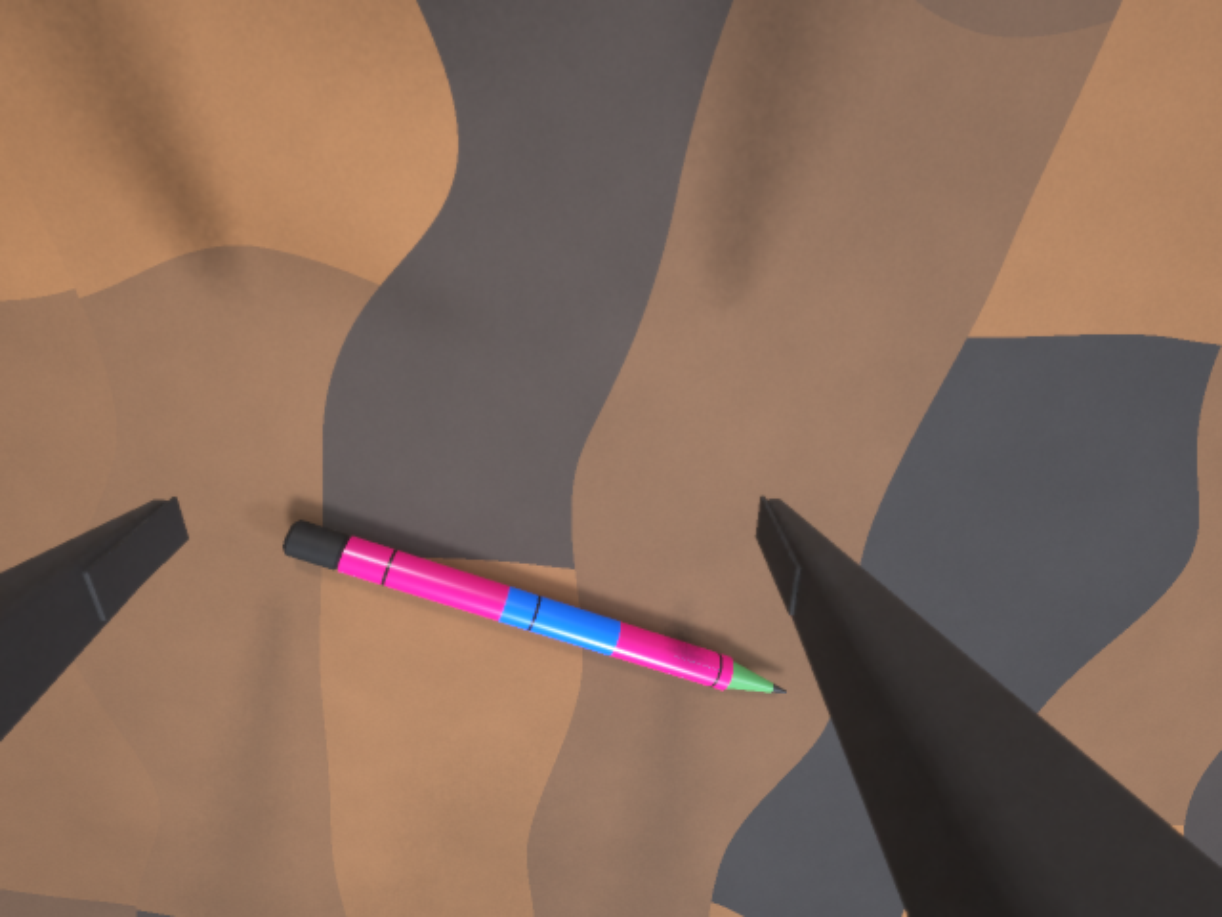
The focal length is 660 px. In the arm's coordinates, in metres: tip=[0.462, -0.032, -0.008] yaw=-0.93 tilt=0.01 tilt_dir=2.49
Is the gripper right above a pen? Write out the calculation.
Pen: at (516, 608)
Going straight down, the gripper lands at: (505, 424)
Offset right in the picture ≈ 0.001 m
Offset up in the picture ≈ -0.041 m
Picture right, in the arm's axes = (cos(yaw), sin(yaw)) = (cos(-0.93), sin(-0.93)) = (0.598, -0.802)
Picture up, in the arm's axes = (-sin(yaw), cos(yaw)) = (0.802, 0.598)
Move = offset right · picture right + offset up · picture up = 0.001 · (0.598, -0.802) + (-0.041) · (0.802, 0.598) = (-0.032, -0.025) m
New position = tip + move = (0.462, -0.032) + (-0.032, -0.025) = (0.430, -0.057) m
Length of the move = √((-0.032)² + (-0.025)²) = 0.041 m
Lined up (within 0.02 m)? 0.041 ≥ 0.02, so no
